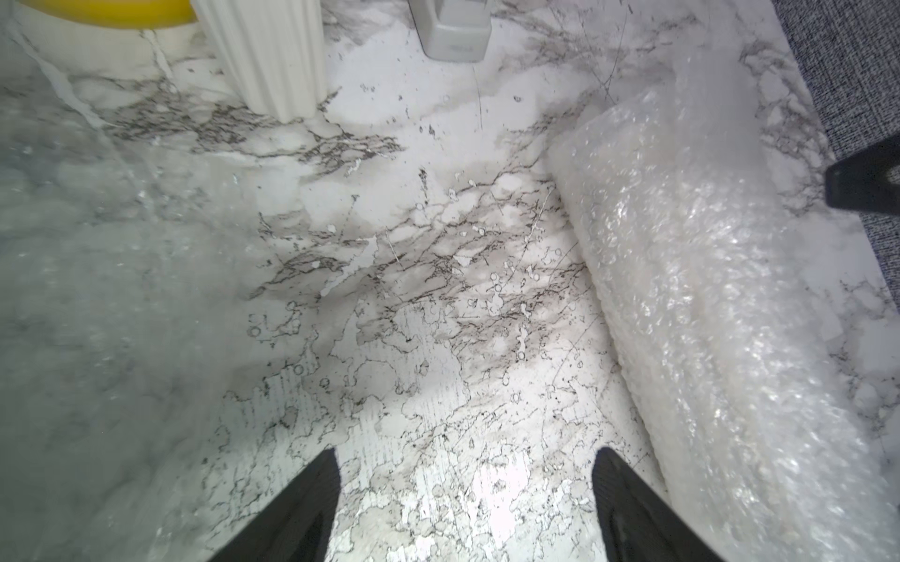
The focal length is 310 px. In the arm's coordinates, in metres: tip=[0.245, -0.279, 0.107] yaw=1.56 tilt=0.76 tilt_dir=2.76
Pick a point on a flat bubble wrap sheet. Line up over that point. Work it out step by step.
Flat bubble wrap sheet: pixel (98, 292)
Spot straight below the gripper: (404, 414)
Error right in the image ≈ -0.151 m
Error up in the image ≈ 0.060 m
Image right, in the arm's axes = (cos(yaw), sin(yaw)) = (cos(1.56), sin(1.56)) = (0.011, 1.000)
Image up, in the arm's axes = (-sin(yaw), cos(yaw)) = (-1.000, 0.011)
Move = error right · image right + error up · image up = -0.151 · (0.011, 1.000) + 0.060 · (-1.000, 0.011) = (-0.062, -0.150) m
New position = tip + move = (0.245, -0.279) + (-0.062, -0.150) = (0.183, -0.429) m
Length of the move = √((-0.062)² + (-0.150)²) = 0.162 m
Already lined up (within 0.02 m)? 0.162 ≥ 0.02, so no
